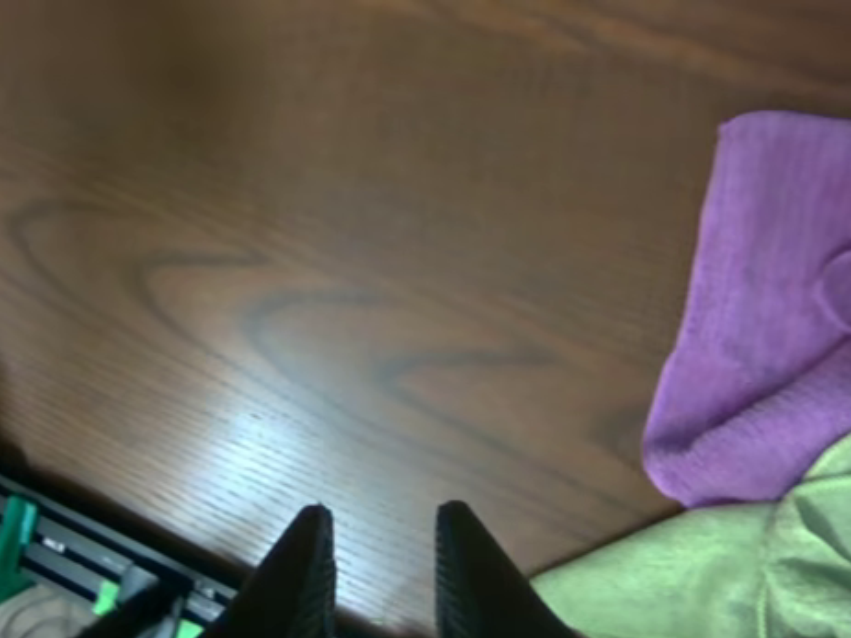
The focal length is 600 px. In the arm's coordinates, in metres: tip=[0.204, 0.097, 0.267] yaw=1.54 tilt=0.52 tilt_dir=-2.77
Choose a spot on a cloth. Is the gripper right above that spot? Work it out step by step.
Cloth: at (820, 352)
Going straight down, the gripper lands at: (477, 404)
Gap right in the picture ≈ 0.184 m
Gap up in the picture ≈ 0.034 m
Picture right, in the arm's axes = (cos(yaw), sin(yaw)) = (cos(1.54), sin(1.54)) = (0.031, 1.000)
Picture up, in the arm's axes = (-sin(yaw), cos(yaw)) = (-1.000, 0.031)
Move = gap right × picture right + gap up × picture up = 0.184 × (0.031, 1.000) + 0.034 × (-1.000, 0.031) = (-0.028, 0.185) m
Goal = tip + move = (0.204, 0.097) + (-0.028, 0.185) = (0.176, 0.282) m
Length of the move = √((-0.028)² + 0.185²) = 0.187 m
Lined up (within 0.02 m)? 0.187 ≥ 0.02, so no
